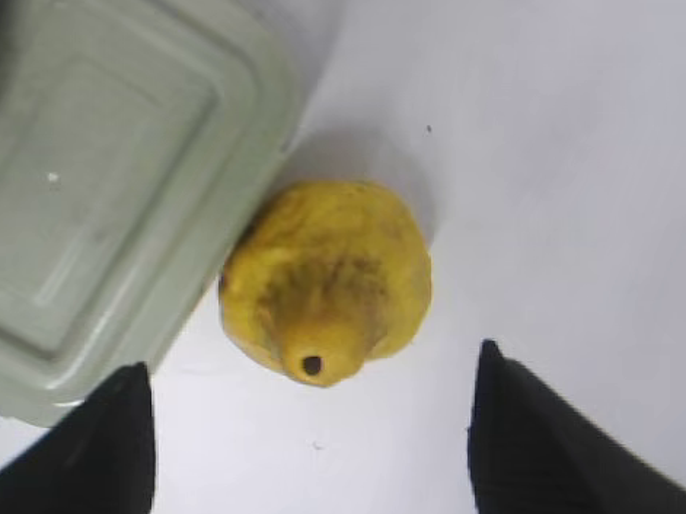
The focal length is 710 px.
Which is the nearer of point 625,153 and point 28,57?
point 28,57

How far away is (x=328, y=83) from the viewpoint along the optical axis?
0.885ft

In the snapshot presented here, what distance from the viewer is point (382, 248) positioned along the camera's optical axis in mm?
222

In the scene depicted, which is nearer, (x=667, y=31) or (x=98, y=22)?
(x=98, y=22)

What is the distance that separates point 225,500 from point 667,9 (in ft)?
0.850

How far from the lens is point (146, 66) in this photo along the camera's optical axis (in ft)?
0.677

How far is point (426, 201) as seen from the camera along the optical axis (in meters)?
0.280

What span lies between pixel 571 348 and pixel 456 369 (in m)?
0.048

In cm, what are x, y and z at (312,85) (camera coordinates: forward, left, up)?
(26.9, 1.2, 6.5)

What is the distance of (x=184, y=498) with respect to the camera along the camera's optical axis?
291 mm

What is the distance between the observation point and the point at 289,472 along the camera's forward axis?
0.962 ft

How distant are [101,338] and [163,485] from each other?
0.326 ft

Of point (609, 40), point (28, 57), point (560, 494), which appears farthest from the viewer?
point (609, 40)

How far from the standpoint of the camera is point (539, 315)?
0.292m

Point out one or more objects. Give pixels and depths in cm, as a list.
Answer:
- box [56, 185]: 20.9 cm
- pear [325, 280]: 20.7 cm

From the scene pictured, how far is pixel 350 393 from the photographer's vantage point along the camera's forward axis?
29.0 cm

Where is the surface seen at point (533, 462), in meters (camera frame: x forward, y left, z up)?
(0.095, -0.025, -0.027)

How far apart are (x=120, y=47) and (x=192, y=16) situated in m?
0.023
